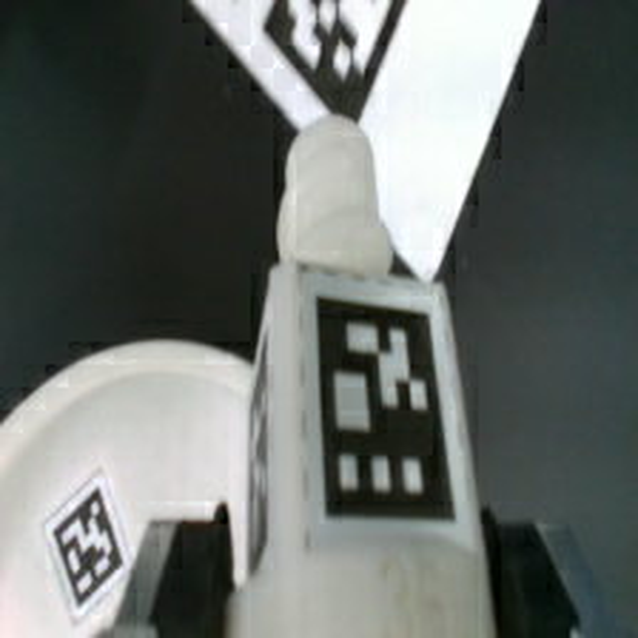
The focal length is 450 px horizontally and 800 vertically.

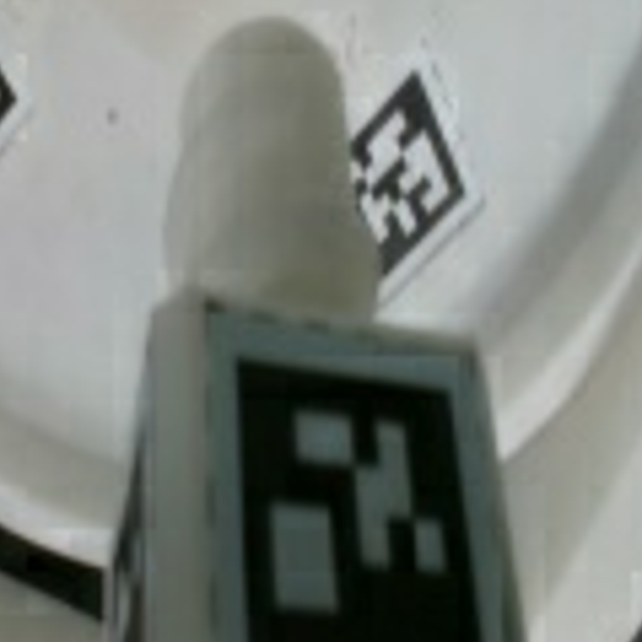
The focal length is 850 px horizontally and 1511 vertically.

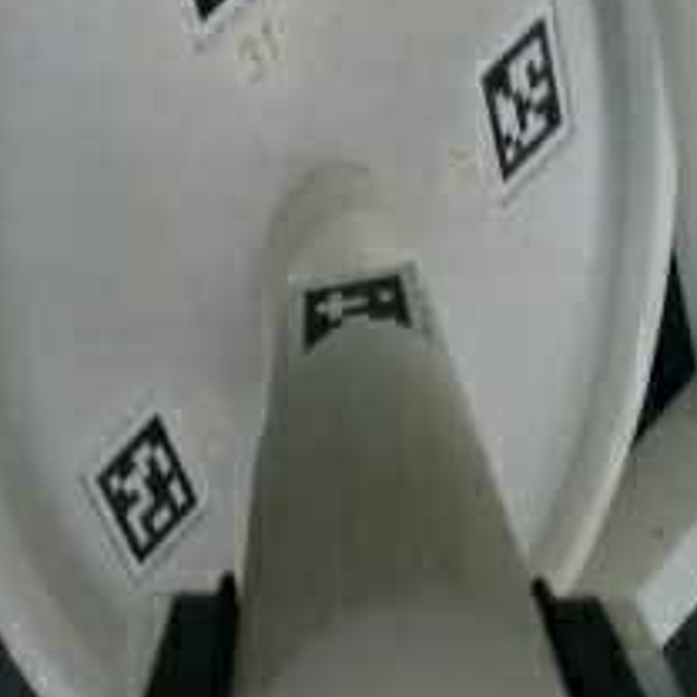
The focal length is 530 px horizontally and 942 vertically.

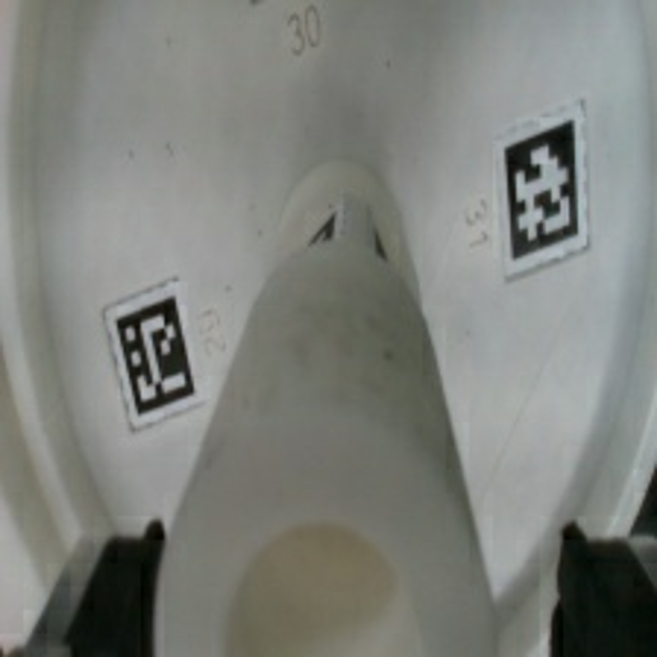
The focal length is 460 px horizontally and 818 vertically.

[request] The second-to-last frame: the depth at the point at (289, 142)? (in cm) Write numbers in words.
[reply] Fourteen centimetres
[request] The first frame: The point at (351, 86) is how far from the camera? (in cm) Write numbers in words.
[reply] Twenty centimetres
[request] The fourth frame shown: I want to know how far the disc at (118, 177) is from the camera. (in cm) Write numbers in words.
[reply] Fourteen centimetres
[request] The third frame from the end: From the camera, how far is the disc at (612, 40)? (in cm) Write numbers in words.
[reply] Seventeen centimetres
